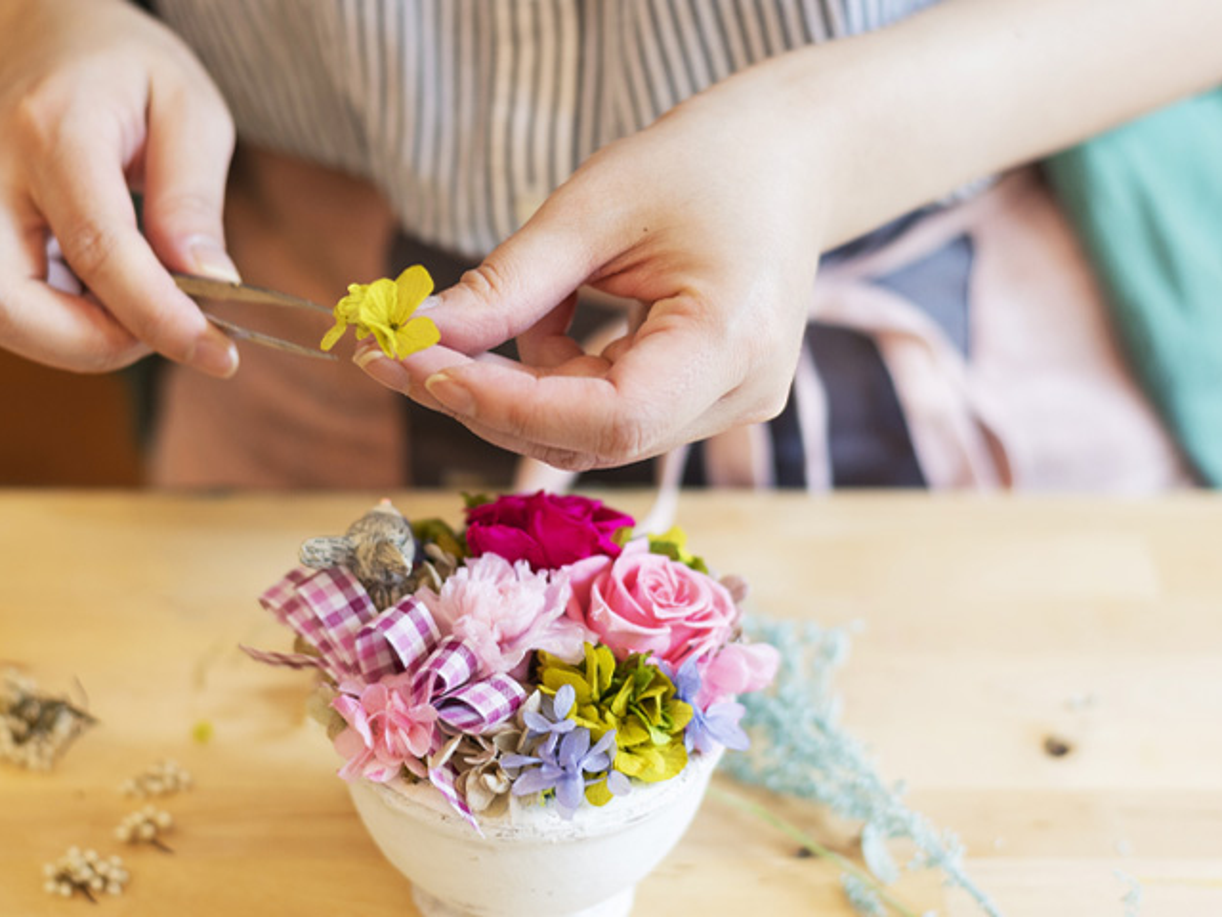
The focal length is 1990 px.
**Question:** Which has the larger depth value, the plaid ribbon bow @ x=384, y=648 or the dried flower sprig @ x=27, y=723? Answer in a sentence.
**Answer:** The dried flower sprig is deeper.

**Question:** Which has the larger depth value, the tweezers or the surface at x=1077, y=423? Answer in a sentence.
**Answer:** The surface at x=1077, y=423 is deeper.

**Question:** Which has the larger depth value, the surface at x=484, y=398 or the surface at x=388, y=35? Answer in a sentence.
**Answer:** The surface at x=388, y=35 is deeper.

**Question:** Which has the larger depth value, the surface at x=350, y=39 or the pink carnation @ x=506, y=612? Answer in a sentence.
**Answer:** The surface at x=350, y=39 is deeper.

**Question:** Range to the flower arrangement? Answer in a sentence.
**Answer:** It's about 56.0 centimetres away.

